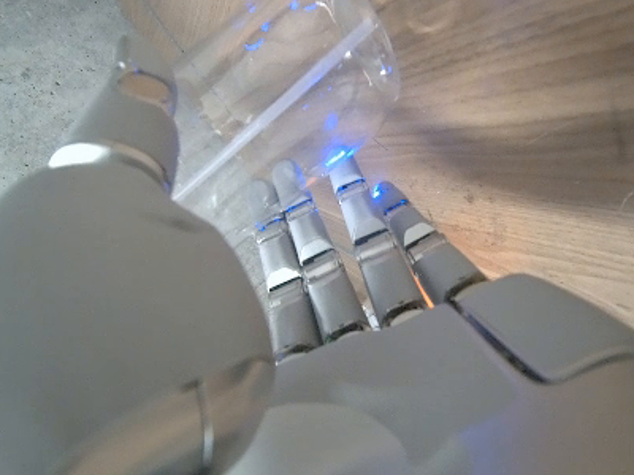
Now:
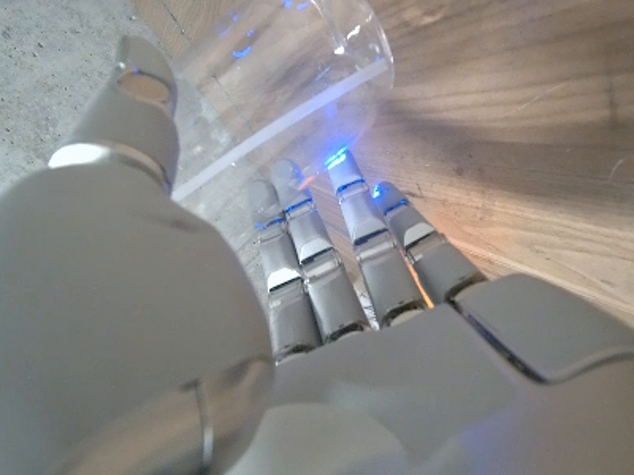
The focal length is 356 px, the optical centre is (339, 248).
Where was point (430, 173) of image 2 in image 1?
[440, 200]
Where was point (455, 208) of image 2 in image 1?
[467, 233]
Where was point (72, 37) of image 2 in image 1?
[87, 74]
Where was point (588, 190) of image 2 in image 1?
[600, 219]
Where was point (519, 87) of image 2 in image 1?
[527, 124]
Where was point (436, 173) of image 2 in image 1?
[447, 200]
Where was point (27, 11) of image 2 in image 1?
[46, 53]
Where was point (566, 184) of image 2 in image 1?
[577, 213]
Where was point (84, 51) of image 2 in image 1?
[99, 87]
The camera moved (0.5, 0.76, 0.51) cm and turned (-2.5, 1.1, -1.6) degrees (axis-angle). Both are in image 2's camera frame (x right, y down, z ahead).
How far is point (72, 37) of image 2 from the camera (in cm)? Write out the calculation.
In image 1: (87, 74)
Lens distortion: small, but non-square pixels can throw off triangulation
Depth by eye ≈ 63.0 cm
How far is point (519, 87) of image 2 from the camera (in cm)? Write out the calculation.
In image 1: (527, 124)
Lens distortion: small, but non-square pixels can throw off triangulation
Depth by eye ≈ 14.4 cm
